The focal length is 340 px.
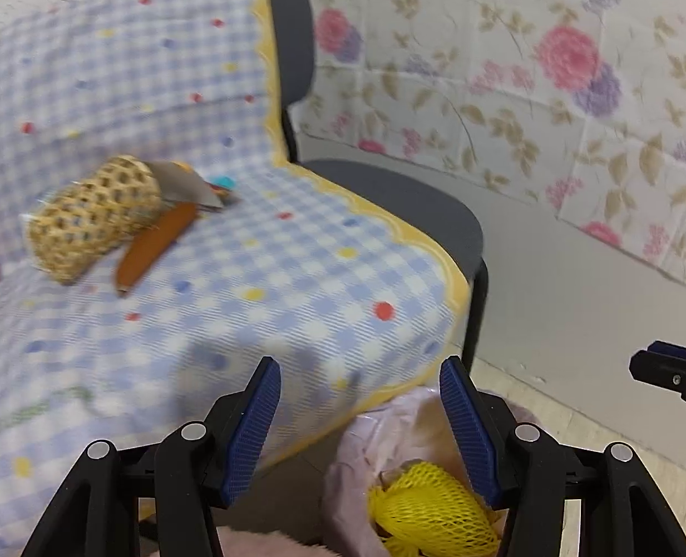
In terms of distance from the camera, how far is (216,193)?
0.368 meters

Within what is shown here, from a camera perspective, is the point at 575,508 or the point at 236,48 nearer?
the point at 236,48

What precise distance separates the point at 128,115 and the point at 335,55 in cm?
48.4

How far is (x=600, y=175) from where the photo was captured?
41.6cm

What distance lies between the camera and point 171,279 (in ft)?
0.871

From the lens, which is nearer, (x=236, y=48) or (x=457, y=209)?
(x=457, y=209)

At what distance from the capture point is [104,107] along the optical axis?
328mm

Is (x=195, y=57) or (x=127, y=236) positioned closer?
(x=127, y=236)

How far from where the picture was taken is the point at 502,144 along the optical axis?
516 millimetres

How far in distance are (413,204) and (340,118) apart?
467 mm

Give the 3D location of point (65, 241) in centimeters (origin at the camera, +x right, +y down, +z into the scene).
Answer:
(-24.0, -3.2, 22.5)

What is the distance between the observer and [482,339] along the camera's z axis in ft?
2.453

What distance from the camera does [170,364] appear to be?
0.196 metres

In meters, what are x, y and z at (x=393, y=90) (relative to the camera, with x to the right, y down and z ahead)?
(0.097, -0.374, 0.606)

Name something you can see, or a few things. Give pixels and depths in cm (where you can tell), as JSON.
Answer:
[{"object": "woven basket tube", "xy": [93, 218], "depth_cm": 25.0}, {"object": "silvery wrapper", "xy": [188, 184], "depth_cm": 32.3}, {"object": "yellow foam fruit net", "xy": [430, 510]}, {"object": "pink bag", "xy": [355, 434], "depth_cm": 35.0}, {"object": "blue checked cloth", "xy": [271, 290], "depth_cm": 25.9}]

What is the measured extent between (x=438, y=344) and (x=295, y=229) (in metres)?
0.174

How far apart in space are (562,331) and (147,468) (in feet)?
2.365

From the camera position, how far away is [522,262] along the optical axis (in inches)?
23.38
